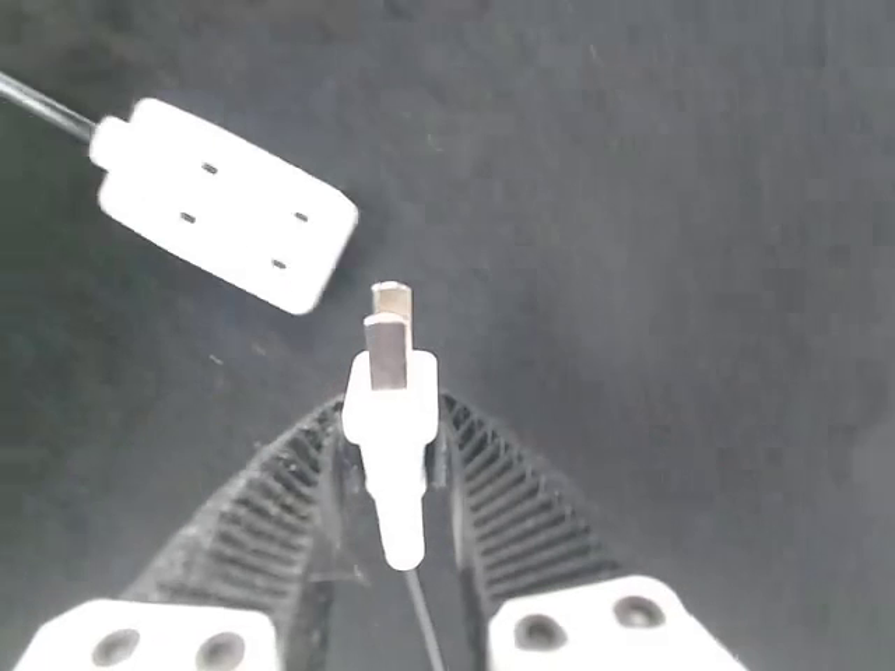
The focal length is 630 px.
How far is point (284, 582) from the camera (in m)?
0.081
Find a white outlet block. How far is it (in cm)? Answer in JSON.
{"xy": [225, 222], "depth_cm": 14.3}
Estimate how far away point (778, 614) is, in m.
0.198
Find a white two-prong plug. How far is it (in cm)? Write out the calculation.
Position in the image: (393, 399)
Opposite edges: (341, 420), (437, 430)
Size in the image = sqrt((437 - 341)^2 + (430 - 420)^2) = 97 px
Actual size: about 1.8 cm
Distance from the camera = focal length * actual size / size in the image = 630 * 1.8 / 97 = 11.7 cm
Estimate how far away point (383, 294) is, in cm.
11.6
